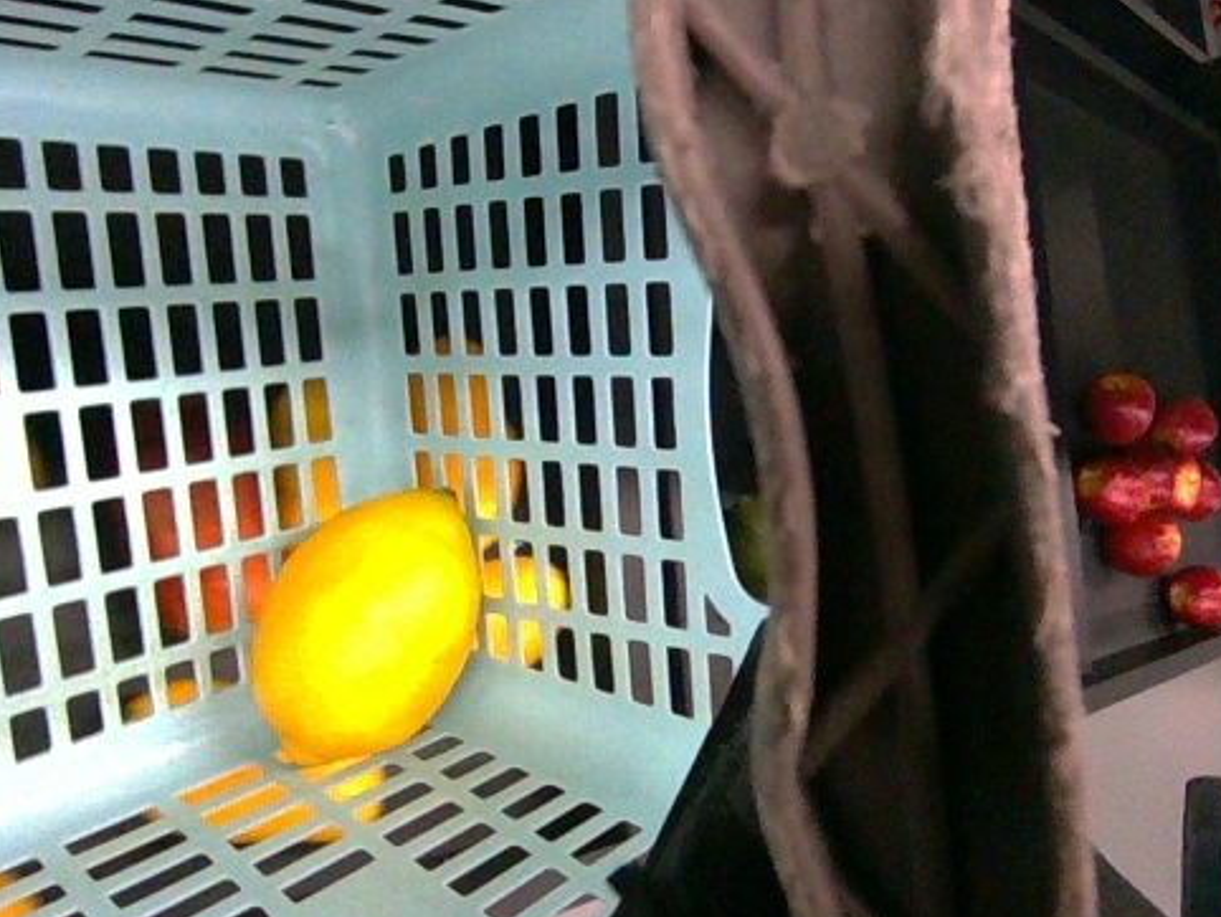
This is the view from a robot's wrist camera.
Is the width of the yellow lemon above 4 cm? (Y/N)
Y
